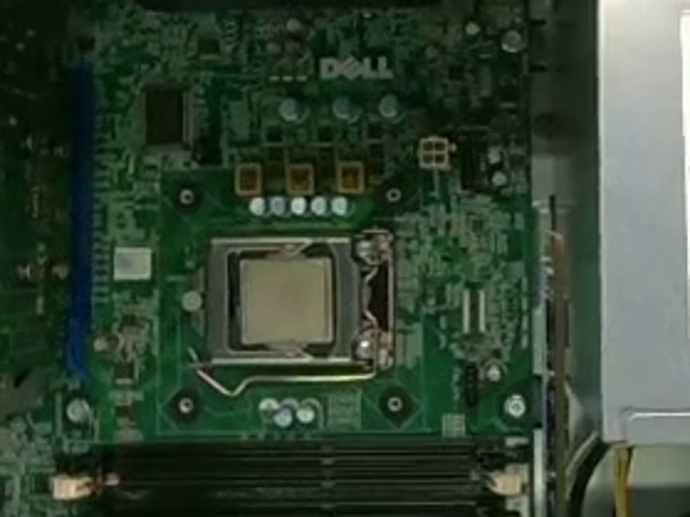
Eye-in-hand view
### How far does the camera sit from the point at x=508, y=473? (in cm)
33.7

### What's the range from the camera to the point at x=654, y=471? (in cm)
35.1

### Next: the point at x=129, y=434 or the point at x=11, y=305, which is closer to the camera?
point at x=11, y=305

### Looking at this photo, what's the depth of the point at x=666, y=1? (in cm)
20.5

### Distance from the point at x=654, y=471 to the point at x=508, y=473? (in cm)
5.8

